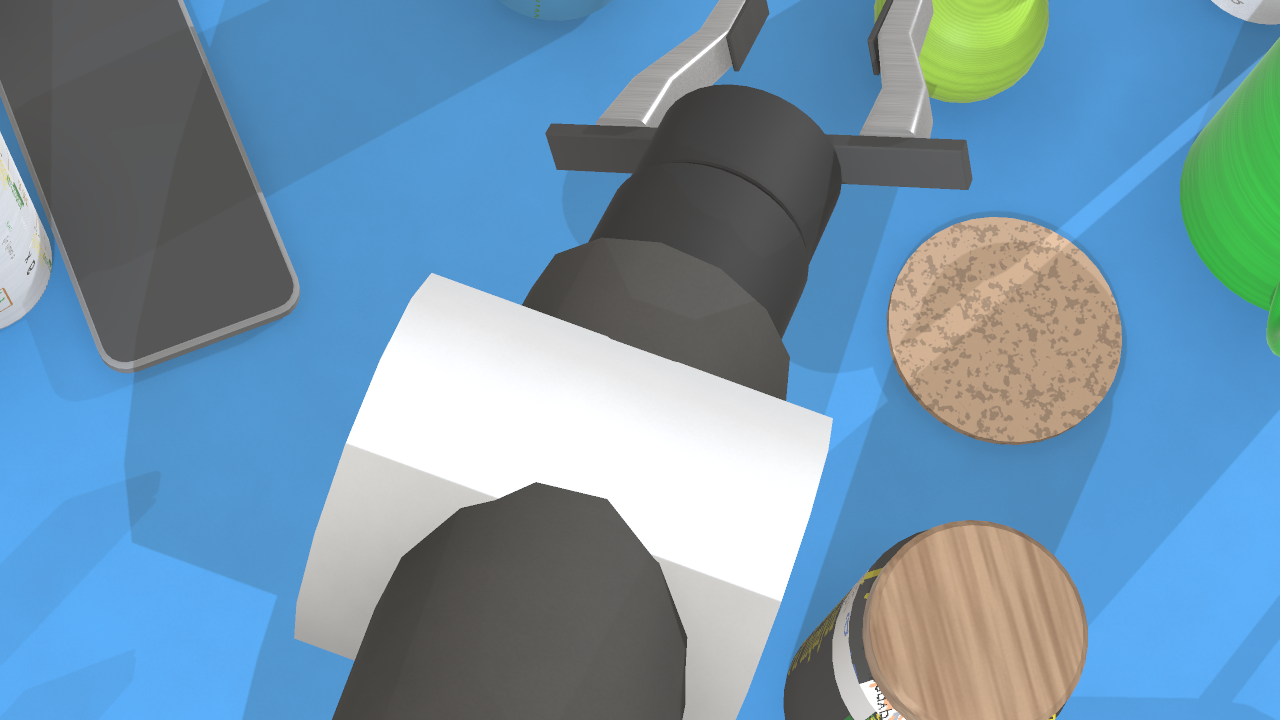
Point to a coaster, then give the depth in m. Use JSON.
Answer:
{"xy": [1004, 330], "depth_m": 0.793}

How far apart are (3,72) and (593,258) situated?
31.3 centimetres

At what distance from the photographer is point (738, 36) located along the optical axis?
0.697 m

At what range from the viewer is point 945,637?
0.609 meters

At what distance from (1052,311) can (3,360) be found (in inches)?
14.87

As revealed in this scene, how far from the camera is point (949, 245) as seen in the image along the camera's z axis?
2.629 feet

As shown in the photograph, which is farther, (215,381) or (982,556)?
(215,381)

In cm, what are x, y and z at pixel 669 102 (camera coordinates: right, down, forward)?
(0.9, -8.1, 67.9)

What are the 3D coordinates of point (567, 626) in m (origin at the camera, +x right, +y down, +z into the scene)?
(-0.016, 0.058, 0.469)

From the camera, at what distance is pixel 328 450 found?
75.9 centimetres

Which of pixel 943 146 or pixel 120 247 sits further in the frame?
pixel 120 247

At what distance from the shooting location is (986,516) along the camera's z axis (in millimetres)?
774

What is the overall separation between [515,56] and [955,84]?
0.164 metres

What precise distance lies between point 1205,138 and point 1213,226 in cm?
3.4

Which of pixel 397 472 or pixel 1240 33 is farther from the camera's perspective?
pixel 1240 33

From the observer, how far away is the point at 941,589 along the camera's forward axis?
613 mm

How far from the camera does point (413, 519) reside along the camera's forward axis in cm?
50.6

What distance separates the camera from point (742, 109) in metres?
0.623
